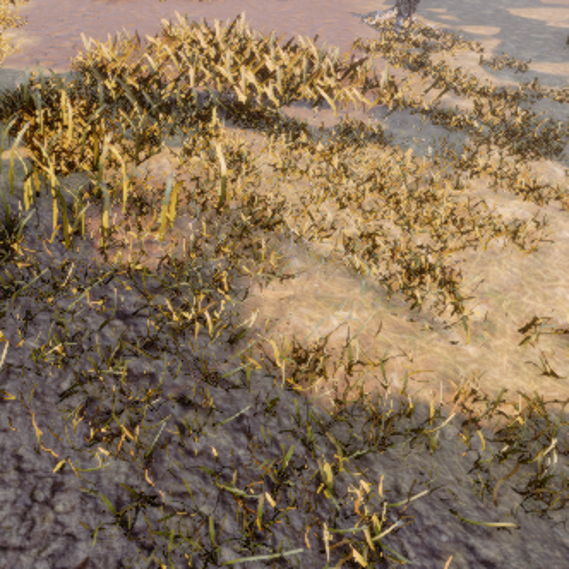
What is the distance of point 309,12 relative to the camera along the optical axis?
2194 cm

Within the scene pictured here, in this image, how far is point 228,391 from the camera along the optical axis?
5122 mm

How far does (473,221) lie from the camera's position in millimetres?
9089

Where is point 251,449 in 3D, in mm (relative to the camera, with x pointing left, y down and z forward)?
(324, 1394, 4776)

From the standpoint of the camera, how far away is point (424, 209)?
8.73 meters

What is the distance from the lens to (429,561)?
4395 mm

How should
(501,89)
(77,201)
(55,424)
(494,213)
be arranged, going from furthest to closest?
(501,89), (494,213), (77,201), (55,424)

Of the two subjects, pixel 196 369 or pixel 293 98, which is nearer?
pixel 196 369

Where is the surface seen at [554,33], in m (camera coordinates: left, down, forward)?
(-10.04, -9.70, 22.72)

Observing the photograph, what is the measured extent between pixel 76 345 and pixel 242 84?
8241 millimetres

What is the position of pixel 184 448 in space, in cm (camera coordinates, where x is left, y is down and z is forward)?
(87, 136, 461)

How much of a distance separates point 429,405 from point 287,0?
22.5 meters

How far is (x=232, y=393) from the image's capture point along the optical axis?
523 centimetres

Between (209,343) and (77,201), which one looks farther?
(77,201)

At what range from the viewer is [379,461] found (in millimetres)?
5015

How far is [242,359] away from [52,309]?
209 centimetres

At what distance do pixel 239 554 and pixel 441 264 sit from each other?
4846 millimetres

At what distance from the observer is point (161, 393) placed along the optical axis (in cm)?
502

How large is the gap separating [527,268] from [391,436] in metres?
4.14

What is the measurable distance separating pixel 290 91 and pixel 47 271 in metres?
8.46

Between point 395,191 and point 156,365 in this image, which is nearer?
point 156,365

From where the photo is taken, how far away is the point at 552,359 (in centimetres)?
672

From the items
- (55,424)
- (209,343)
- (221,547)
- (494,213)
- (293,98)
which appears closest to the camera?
(221,547)
